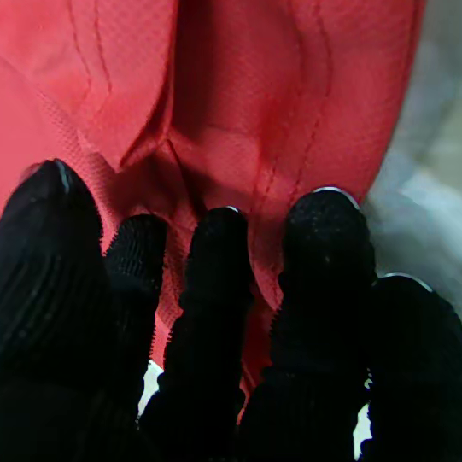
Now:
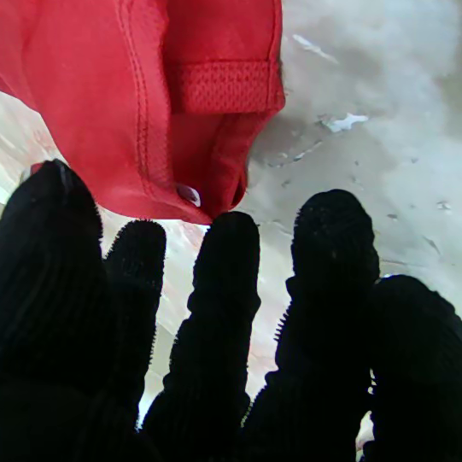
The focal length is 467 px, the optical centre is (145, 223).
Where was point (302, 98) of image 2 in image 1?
hidden
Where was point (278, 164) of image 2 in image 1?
hidden
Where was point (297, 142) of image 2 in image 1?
hidden
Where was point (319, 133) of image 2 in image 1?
hidden
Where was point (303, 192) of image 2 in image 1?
hidden
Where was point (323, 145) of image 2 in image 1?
hidden
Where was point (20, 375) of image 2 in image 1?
on the gripper
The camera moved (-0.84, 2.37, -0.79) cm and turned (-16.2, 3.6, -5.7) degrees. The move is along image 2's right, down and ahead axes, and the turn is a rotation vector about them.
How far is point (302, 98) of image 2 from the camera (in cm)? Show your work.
Match in image 1: hidden, so can't triangulate
Estimated depth ≈ 14.5 cm
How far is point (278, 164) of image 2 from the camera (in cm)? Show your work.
Match in image 1: hidden, so can't triangulate
Estimated depth ≈ 17.3 cm
